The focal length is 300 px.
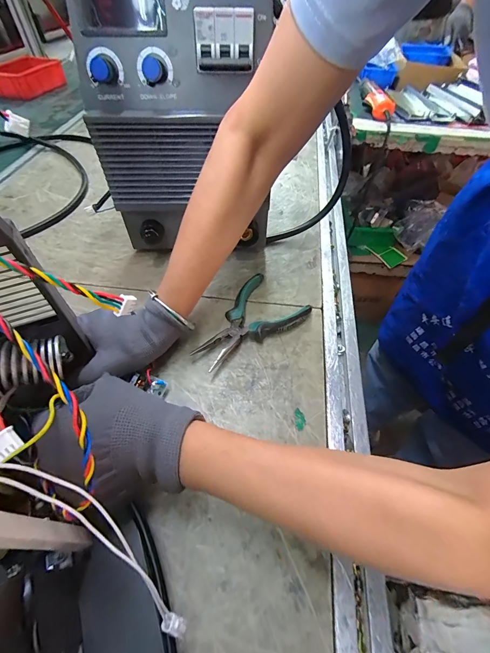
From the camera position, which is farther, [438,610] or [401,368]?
[401,368]

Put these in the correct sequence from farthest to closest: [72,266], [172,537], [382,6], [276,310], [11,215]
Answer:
[11,215] → [72,266] → [276,310] → [172,537] → [382,6]

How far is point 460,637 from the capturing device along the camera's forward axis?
192 mm

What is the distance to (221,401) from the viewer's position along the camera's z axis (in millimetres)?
319

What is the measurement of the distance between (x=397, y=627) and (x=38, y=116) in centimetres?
119.8

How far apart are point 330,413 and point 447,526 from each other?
0.511 feet

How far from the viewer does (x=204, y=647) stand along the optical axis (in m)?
0.207

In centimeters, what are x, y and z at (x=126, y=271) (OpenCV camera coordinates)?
(-17.5, -8.0, 44.2)

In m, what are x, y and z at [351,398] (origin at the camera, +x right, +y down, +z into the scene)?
(0.114, 0.077, 0.323)

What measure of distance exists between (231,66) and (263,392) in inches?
12.67

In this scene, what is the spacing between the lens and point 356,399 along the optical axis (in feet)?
1.059

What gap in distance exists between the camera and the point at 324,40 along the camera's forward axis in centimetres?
19.4

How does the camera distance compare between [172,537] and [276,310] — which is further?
[276,310]

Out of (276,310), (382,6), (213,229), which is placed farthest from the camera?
(276,310)

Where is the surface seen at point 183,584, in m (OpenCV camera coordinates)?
(-0.046, 0.195, 0.228)

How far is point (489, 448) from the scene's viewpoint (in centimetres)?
52.8

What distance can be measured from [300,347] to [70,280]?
33.5 cm

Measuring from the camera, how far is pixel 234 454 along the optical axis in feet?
0.674

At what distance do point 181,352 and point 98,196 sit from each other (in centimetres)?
40.1

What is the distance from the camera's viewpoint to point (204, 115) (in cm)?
30.9

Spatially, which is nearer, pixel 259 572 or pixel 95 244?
pixel 259 572

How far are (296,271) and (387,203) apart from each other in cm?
79.1

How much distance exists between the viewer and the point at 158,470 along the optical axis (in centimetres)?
21.3
